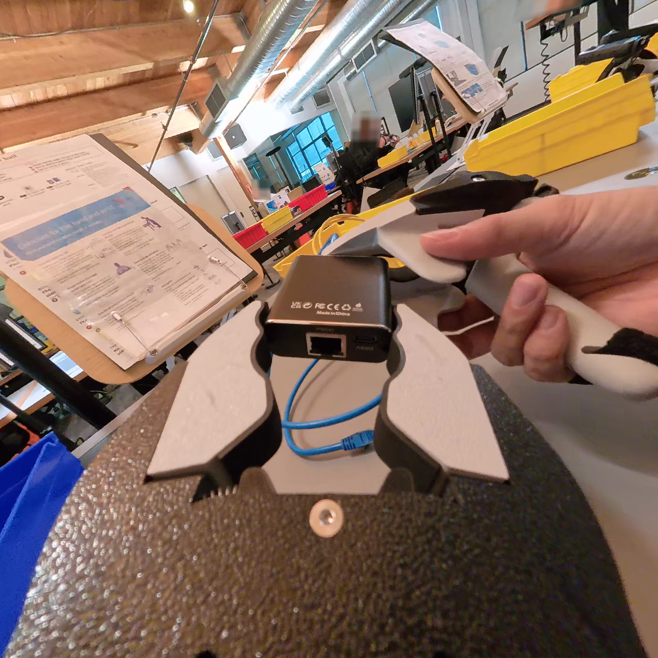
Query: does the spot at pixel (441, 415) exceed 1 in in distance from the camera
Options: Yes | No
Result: Yes
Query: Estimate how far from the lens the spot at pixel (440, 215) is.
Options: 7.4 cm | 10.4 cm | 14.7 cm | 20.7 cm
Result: 14.7 cm
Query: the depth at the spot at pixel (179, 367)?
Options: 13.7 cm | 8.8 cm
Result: 8.8 cm
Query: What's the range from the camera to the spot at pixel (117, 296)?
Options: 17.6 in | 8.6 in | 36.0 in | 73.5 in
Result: 17.6 in
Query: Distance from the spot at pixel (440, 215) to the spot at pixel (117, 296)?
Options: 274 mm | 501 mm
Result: 501 mm
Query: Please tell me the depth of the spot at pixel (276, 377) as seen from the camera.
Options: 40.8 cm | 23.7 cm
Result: 40.8 cm
